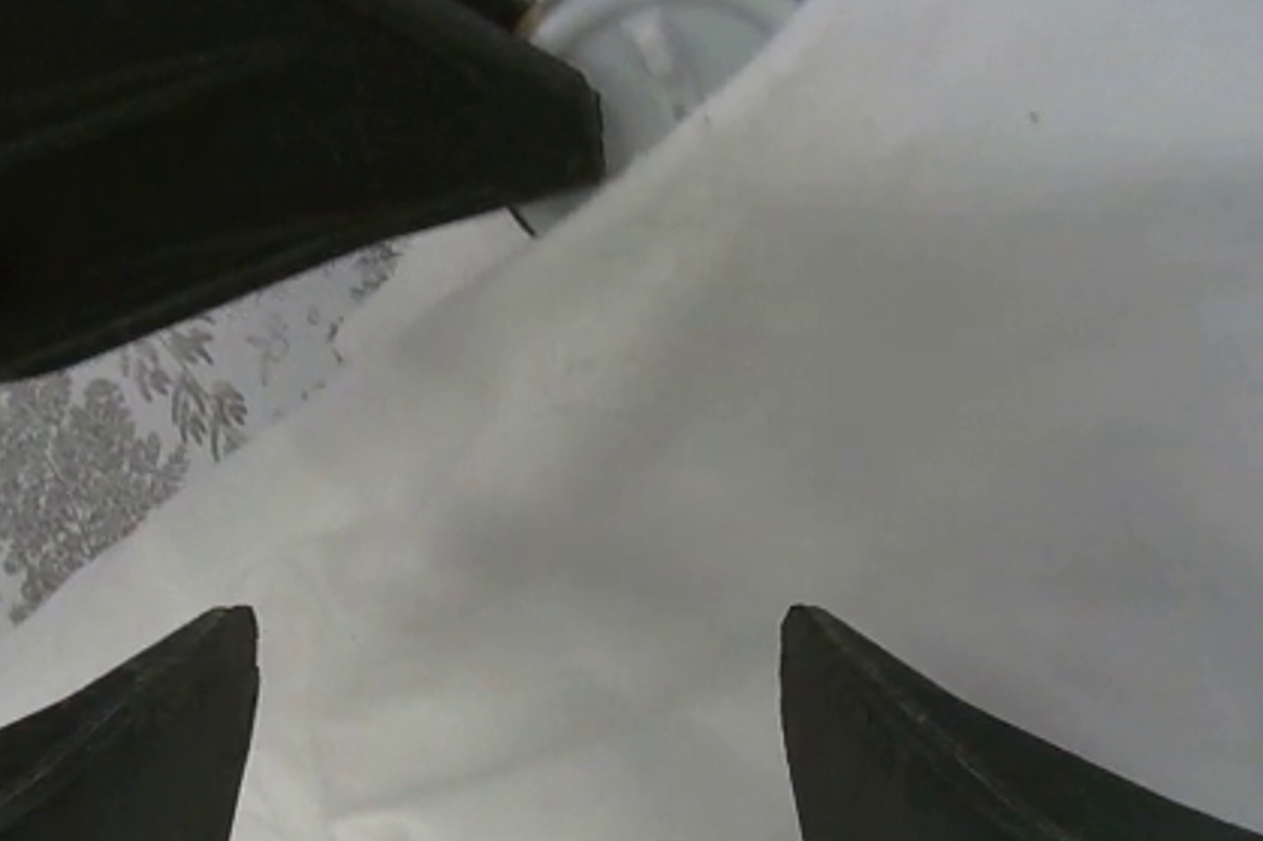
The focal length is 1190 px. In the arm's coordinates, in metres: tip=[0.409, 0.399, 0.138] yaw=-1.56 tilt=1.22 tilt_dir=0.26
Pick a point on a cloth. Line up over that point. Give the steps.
Cloth: at (1038, 336)
Spot straight below the gripper: (829, 707)
Gap right in the image ≈ 0.048 m
Gap up in the image ≈ 0.069 m
Image right, in the arm's axes = (cos(yaw), sin(yaw)) = (cos(-1.56), sin(-1.56)) = (0.011, -1.000)
Image up, in the arm's axes = (-sin(yaw), cos(yaw)) = (1.000, 0.011)
Move = gap right * image right + gap up * image up = 0.048 * (0.011, -1.000) + 0.069 * (1.000, 0.011) = (0.070, -0.047) m
New position = tip + move = (0.409, 0.399) + (0.070, -0.047) = (0.479, 0.352) m
Length of the move = sqrt(0.070^2 + (-0.047)^2) = 0.084 m
Lined up before the move (within 0.02 m)? 0.084 >= 0.02, so no
